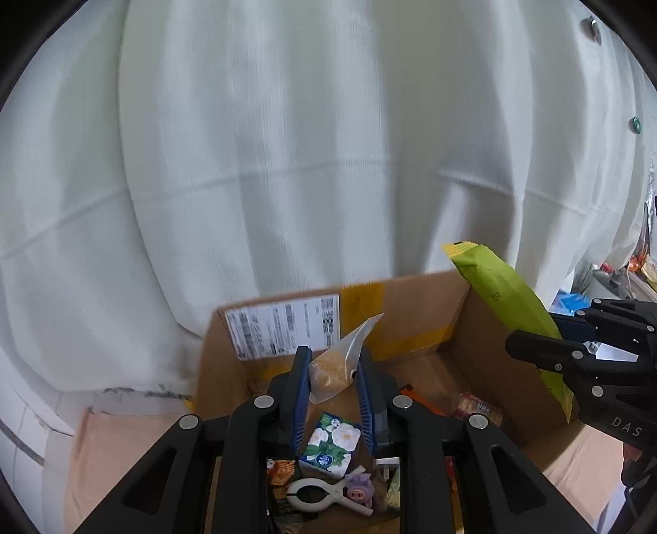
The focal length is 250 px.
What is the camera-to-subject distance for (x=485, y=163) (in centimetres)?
23.8

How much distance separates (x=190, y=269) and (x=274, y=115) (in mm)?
158

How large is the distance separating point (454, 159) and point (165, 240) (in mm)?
300

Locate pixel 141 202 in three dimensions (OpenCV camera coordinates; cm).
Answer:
(-15.3, -6.7, 14.9)

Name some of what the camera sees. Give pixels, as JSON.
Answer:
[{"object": "open cardboard box", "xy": [415, 311]}, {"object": "clear crumb sachet", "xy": [335, 365]}]

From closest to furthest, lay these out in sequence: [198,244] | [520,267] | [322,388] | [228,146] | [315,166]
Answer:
[322,388], [228,146], [198,244], [315,166], [520,267]

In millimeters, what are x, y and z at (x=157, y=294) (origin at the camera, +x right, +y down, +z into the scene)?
(-180, 8, 214)

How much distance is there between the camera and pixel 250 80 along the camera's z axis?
14.7 cm

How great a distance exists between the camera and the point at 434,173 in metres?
0.239

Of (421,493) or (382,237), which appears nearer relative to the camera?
(421,493)

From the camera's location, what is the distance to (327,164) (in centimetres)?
23.2

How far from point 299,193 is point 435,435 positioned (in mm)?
228

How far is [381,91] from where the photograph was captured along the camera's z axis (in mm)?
186

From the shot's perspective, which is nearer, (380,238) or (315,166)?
(315,166)

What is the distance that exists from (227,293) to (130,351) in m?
0.141

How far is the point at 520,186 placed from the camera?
254mm

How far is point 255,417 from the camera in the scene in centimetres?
6.9

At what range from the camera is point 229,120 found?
0.158m
